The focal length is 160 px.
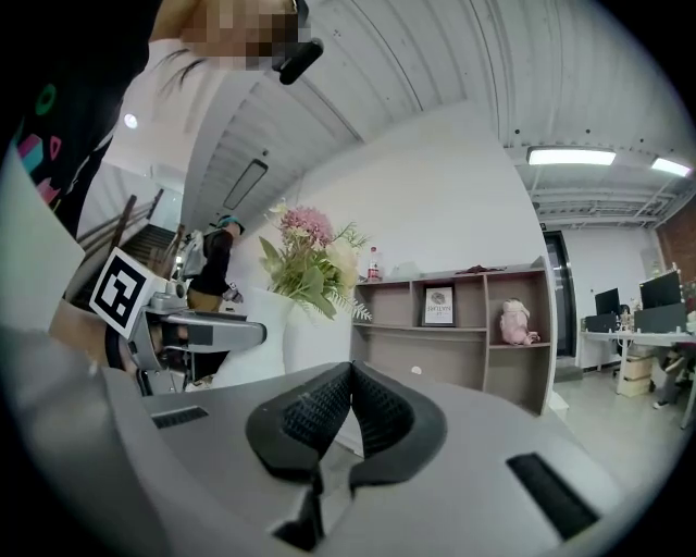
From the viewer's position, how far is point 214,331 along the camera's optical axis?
94 millimetres

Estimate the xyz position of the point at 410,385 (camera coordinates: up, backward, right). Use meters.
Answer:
(-0.057, -0.074, 0.032)

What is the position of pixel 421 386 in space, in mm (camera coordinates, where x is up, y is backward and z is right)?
(-57, -72, 38)

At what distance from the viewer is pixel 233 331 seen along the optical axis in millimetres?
104

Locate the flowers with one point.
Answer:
(310, 260)

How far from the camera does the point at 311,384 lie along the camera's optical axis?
7.6 centimetres

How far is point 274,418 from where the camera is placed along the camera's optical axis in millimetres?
47

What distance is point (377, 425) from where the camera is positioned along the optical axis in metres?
0.07

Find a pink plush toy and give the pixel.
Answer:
(514, 322)

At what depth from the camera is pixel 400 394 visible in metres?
0.07

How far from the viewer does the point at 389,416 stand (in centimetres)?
6.6

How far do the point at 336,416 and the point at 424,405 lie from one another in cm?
5.9

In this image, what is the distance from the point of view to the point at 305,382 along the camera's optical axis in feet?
0.26

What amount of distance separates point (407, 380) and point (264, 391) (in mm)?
75
